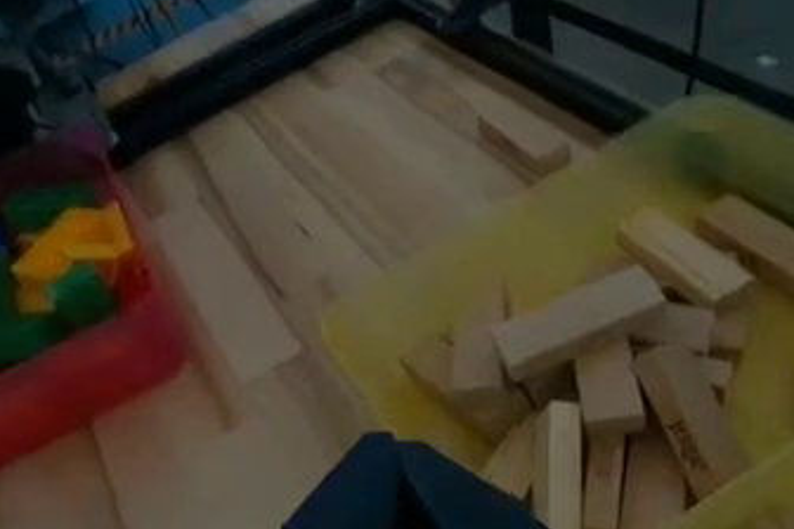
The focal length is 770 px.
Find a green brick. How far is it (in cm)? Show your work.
Pixel: (29, 211)
Endpoints: (3, 218), (95, 195)
Span in pixels = √((95 − 3)² + (218 − 195)²) = 95 px
Actual span ≈ 6.8 cm
Distance from the camera = focal length × actual span ÷ span in pixels = 770 × 6.8 ÷ 95 = 55.1 cm
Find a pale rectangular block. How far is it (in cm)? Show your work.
Pixel: (681, 258)
Endpoints: (624, 223), (740, 300)
Span in pixels = √((740 − 624)² + (300 − 223)²) = 139 px
Actual span ≈ 7.4 cm
Distance from the camera = focal length × actual span ÷ span in pixels = 770 × 7.4 ÷ 139 = 41.0 cm
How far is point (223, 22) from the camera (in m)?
0.791
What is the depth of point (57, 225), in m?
0.509
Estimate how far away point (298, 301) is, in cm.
49.3
